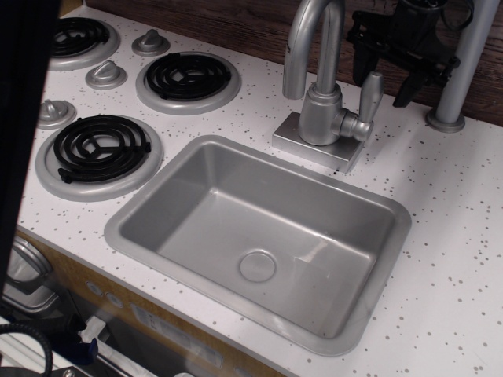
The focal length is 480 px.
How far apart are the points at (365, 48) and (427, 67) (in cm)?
5.7
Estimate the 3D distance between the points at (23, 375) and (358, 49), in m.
0.37
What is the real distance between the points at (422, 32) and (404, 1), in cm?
3.4
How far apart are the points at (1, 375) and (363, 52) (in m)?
0.38
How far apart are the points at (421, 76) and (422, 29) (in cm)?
4.4
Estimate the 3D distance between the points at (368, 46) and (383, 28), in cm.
2.0
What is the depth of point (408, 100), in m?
0.45
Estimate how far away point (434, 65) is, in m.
0.42
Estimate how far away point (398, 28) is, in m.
0.40
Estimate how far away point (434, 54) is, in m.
0.41
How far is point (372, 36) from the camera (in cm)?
43.4
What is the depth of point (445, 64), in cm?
40.6
